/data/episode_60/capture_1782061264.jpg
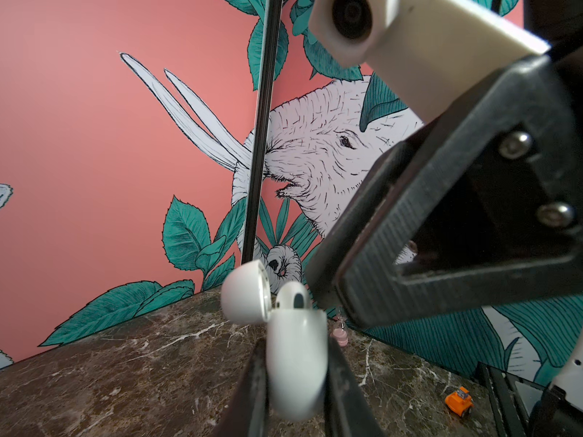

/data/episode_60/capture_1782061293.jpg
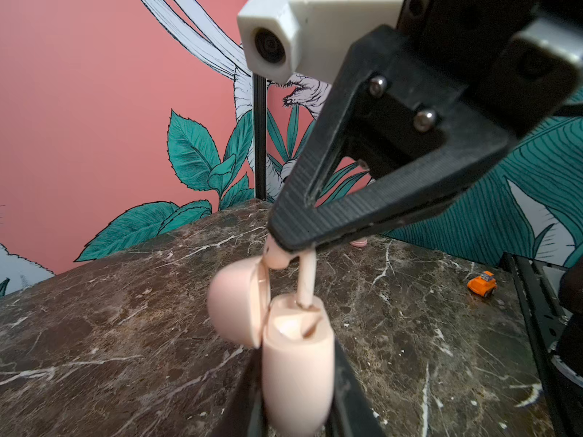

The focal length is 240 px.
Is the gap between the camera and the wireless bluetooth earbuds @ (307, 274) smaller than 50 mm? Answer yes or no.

no

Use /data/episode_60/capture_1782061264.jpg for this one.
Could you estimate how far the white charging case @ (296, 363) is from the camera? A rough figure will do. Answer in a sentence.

Along the camera's viewing axis, the white charging case @ (296, 363) is 74 mm out.

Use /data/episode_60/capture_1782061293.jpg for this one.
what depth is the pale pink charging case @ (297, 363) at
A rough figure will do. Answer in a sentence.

From the lens, the pale pink charging case @ (297, 363) is about 63 mm away.

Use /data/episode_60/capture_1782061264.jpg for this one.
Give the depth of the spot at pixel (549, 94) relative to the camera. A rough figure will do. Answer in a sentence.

The camera is separated from the spot at pixel (549, 94) by 66 mm.

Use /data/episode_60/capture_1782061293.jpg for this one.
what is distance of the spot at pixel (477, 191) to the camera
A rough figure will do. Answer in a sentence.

The spot at pixel (477, 191) has a depth from the camera of 557 mm.

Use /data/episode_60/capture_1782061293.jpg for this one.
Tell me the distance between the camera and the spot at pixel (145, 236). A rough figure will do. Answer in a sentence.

From the lens, the spot at pixel (145, 236) is about 618 mm away.

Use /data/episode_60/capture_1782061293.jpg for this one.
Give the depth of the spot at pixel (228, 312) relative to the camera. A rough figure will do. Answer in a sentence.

The spot at pixel (228, 312) is at a depth of 71 mm.

